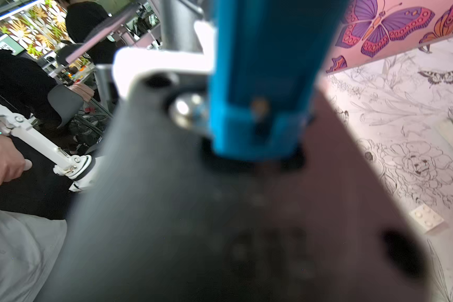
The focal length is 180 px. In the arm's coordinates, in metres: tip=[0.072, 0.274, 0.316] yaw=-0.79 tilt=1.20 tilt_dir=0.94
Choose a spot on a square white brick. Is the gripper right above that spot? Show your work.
Square white brick: pixel (427, 219)
Spot straight below the gripper: (309, 298)
Error right in the image ~ 0.213 m
Error up in the image ~ 0.091 m
Image right, in the arm's axes = (cos(yaw), sin(yaw)) = (cos(-0.79), sin(-0.79)) = (0.704, -0.710)
Image up, in the arm's axes = (-sin(yaw), cos(yaw)) = (0.710, 0.704)
Move = error right * image right + error up * image up = 0.213 * (0.704, -0.710) + 0.091 * (0.710, 0.704) = (0.215, -0.087) m
New position = tip + move = (0.072, 0.274) + (0.215, -0.087) = (0.287, 0.187) m
Distance to move = sqrt(0.215**2 + (-0.087)**2) = 0.232 m
Lined up (within 0.02 m)? 0.232 >= 0.02, so no
